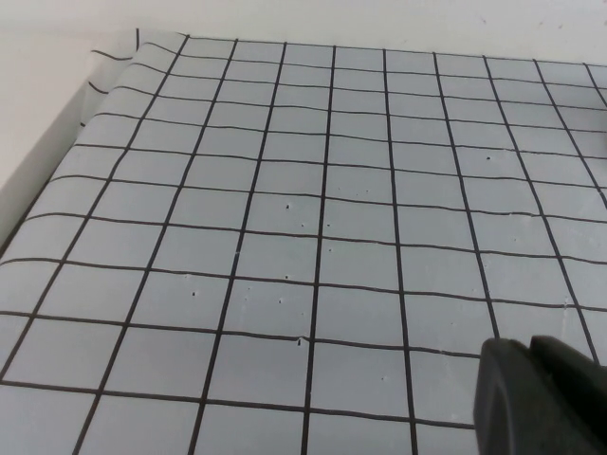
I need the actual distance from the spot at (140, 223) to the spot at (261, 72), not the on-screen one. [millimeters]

~211 millimeters

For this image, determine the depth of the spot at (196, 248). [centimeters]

~32.1 centimeters

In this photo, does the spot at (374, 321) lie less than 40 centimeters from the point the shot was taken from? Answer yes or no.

yes

